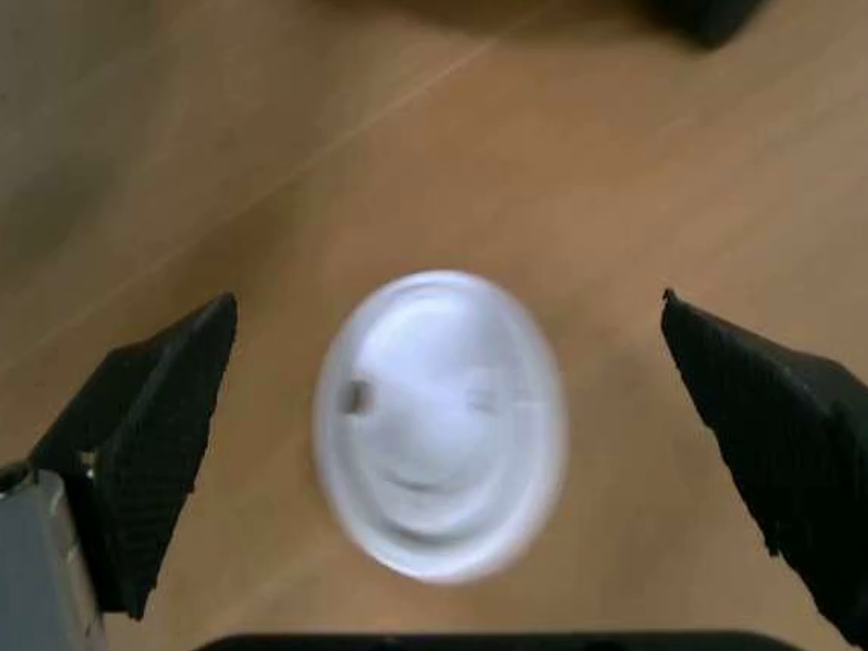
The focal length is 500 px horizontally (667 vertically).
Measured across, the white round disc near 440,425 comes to 10.4 centimetres.
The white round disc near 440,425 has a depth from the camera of 20.1 centimetres.
